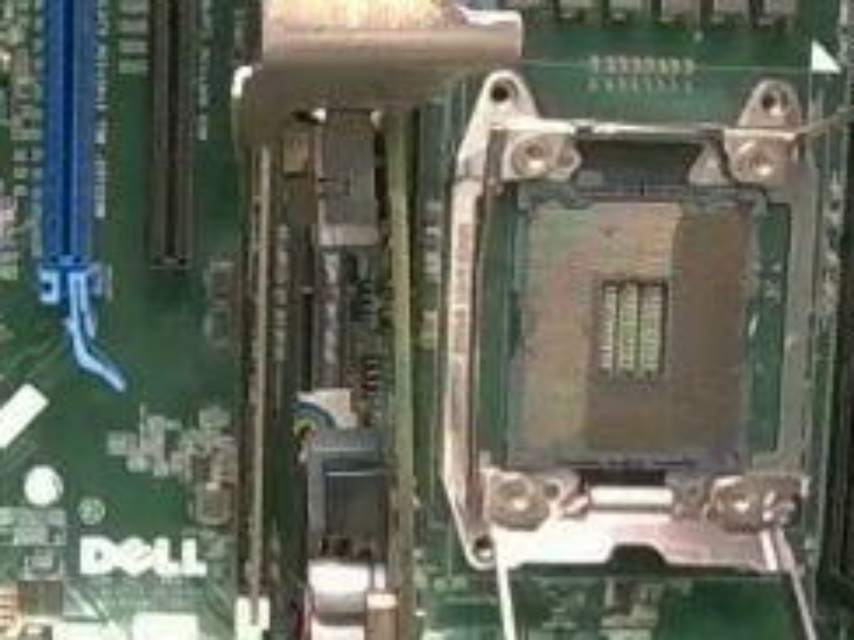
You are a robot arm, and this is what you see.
1. If x were measured leftward from the right edge, which of the CPU socket and the image centre would have the higher x, the object or the centre?
The centre
2. From which side should air be blown at the motherboard seen at (173, 99) to move it away from the photo's middle, left or right?
Right
